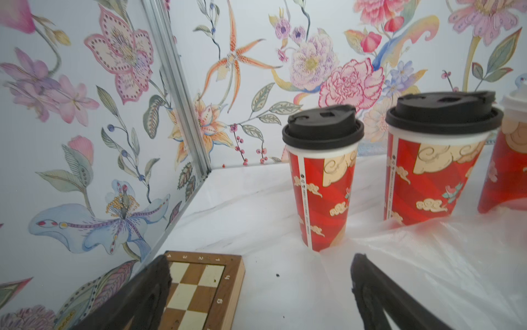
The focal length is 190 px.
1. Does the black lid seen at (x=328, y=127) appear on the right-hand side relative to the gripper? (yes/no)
Yes
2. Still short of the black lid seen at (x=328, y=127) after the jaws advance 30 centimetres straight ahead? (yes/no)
No
